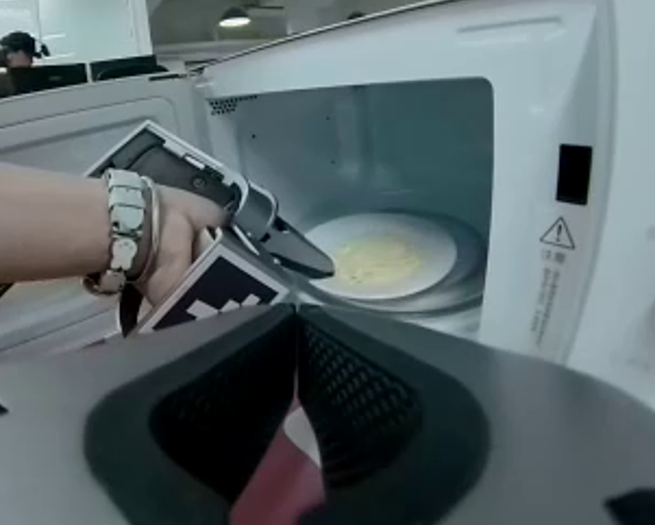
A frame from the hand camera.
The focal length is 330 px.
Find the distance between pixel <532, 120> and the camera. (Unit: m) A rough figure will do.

0.11 m

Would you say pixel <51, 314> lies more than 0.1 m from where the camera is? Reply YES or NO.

YES

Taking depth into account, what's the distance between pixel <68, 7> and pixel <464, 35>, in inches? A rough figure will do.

143 in

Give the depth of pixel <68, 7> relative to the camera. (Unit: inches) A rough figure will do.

73 in

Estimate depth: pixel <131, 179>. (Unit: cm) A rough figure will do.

15 cm

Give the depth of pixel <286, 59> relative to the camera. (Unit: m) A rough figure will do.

0.18 m

